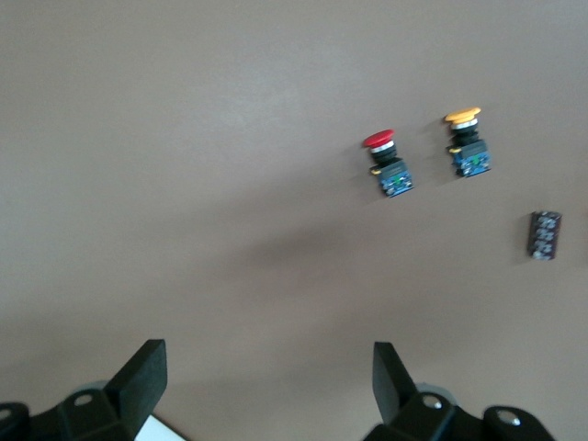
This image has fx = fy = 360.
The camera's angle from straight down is 13°.
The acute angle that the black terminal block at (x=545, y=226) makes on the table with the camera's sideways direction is 90°.
